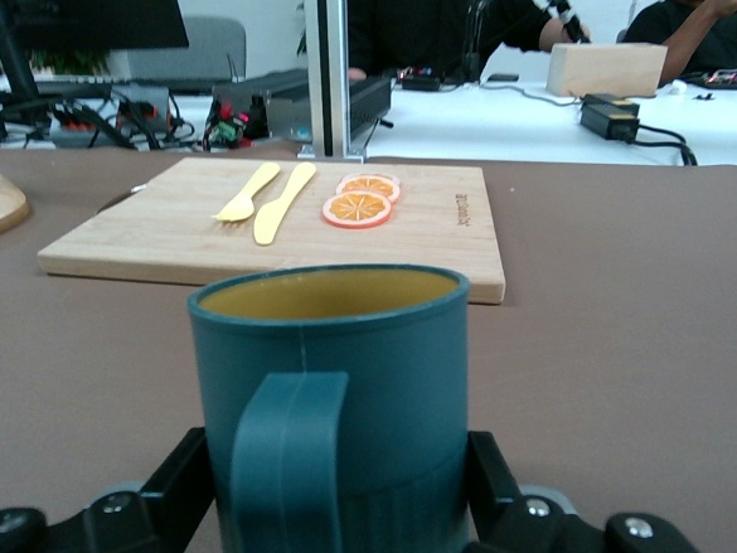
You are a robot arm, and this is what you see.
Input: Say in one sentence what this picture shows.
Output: A teal mug with a yellow inside sits between the black jaws of a gripper, in front of a wooden board holding yellow utensils and orange slices.
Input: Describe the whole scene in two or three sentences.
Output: A teal mug is between black gripper jaws over a brown tabletop, with its handle facing the camera. Behind it, a wooden board holds a yellow fork, a yellow knife and two orange slices. In the background, people are at a white table with electronics and cables, and a dark monitor stands to the left.
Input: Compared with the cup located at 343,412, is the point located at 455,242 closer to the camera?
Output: no
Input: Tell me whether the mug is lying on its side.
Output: No, the mug is upright.
